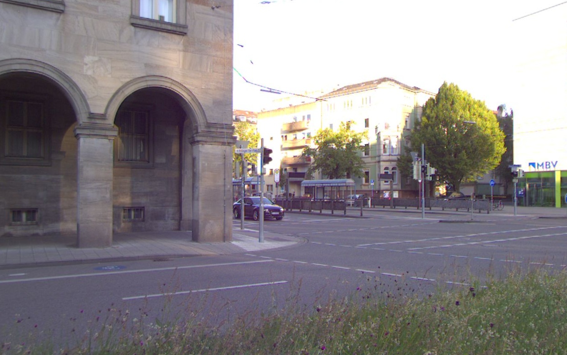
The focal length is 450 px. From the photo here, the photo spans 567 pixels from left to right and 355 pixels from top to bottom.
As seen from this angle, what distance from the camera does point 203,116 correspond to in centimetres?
1486

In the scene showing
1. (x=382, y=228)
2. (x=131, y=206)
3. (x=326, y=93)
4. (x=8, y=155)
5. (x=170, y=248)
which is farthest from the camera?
(x=326, y=93)

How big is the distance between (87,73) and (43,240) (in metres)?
5.01

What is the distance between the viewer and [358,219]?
82.5ft

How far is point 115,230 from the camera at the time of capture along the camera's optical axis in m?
16.2

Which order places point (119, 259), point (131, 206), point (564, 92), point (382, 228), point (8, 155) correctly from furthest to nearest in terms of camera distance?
point (564, 92), point (382, 228), point (131, 206), point (8, 155), point (119, 259)

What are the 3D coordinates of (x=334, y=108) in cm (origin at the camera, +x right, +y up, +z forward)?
(788, 1018, 6999)

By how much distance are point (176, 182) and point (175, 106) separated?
113 inches

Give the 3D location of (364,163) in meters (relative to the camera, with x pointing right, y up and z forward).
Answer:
(11.72, 2.00, 65.72)

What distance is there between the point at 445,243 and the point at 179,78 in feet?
32.5

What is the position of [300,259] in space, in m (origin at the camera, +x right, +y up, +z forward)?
(0.43, -1.91, 11.00)

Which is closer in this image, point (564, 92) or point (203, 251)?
point (203, 251)

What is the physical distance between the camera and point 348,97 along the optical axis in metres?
71.8

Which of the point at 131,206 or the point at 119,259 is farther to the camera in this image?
the point at 131,206

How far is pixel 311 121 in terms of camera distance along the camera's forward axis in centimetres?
7318

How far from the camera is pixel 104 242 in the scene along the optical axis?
1321 centimetres

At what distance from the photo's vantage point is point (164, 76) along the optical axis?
1419 cm

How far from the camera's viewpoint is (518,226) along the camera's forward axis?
19.6 meters

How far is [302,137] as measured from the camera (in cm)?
7252

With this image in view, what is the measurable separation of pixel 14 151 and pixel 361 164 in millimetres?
54938

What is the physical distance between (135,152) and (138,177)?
99 cm

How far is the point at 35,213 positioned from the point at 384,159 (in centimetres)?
5279

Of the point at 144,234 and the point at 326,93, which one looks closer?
the point at 144,234
